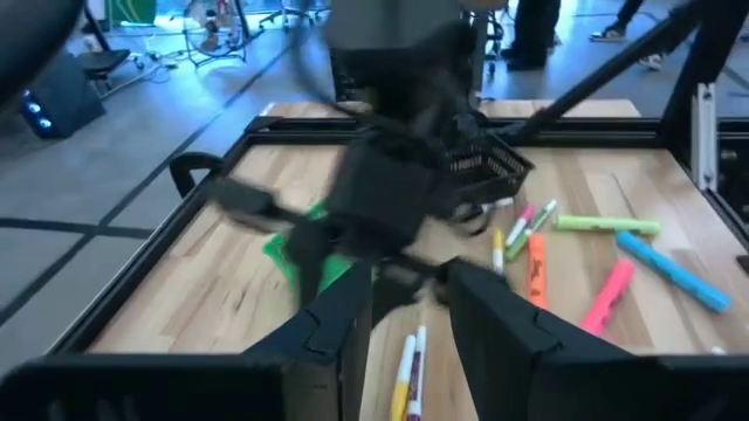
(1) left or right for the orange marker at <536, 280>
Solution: Right, that's it.
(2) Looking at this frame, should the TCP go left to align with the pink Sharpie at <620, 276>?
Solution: nope
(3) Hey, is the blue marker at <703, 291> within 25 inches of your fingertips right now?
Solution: yep
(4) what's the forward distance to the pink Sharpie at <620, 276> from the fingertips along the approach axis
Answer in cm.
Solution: Approximately 25.9 centimetres.
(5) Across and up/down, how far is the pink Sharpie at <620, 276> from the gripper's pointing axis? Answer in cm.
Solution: It's 24.9 centimetres right and 14.4 centimetres down in the gripper's frame.
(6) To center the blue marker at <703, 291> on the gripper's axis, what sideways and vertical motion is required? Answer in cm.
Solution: The in-plane displacement from the gripper axis to the blue marker at <703, 291> amounts to 31.9 centimetres right and 14.7 centimetres down.
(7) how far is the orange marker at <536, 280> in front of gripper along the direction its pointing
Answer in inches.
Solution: Around 10.4 inches forward.
